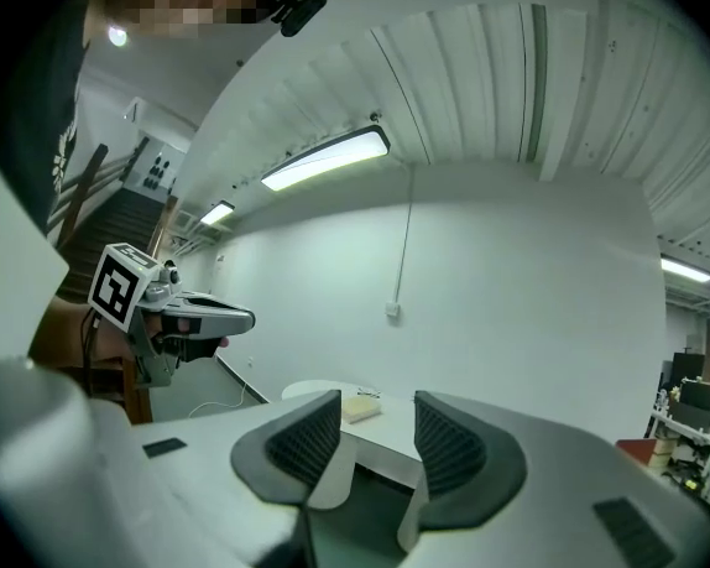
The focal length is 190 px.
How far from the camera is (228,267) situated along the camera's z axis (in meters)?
2.94

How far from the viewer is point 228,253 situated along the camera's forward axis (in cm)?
310.3

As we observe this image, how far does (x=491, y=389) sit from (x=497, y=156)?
5.547ft

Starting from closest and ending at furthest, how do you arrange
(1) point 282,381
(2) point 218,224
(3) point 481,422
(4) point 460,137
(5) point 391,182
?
(3) point 481,422 < (4) point 460,137 < (5) point 391,182 < (1) point 282,381 < (2) point 218,224

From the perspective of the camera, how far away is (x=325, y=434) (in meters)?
0.09

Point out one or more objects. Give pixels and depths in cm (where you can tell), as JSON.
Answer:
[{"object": "table", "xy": [316, 387]}, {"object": "tan book", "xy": [360, 406], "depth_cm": 81.9}]

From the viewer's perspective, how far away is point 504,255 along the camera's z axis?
3.139 feet

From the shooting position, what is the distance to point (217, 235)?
142.02 inches

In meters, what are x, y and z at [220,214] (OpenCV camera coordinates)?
(-1.881, -0.982, 2.283)

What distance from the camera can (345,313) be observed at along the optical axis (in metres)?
1.47

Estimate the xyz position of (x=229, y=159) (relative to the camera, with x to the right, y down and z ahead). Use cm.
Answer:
(-135.7, -134.3, 163.1)

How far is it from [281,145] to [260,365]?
2.27 meters

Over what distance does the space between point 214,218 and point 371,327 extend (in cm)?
278.3

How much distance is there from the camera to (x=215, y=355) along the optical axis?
2694mm

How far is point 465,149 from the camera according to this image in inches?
45.32

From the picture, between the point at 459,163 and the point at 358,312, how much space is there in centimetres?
146.1

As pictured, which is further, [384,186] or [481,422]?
[384,186]

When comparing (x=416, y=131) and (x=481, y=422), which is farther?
(x=416, y=131)
